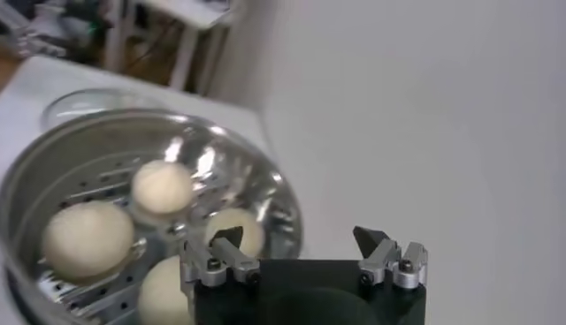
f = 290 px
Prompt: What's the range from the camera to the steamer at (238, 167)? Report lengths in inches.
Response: 17.8

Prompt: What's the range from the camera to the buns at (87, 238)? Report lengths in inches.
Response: 11.7

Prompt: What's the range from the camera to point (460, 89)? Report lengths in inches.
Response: 15.6

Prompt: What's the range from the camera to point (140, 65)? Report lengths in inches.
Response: 71.3

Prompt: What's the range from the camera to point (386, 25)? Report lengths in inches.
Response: 22.1

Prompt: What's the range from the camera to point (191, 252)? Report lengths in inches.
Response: 6.3

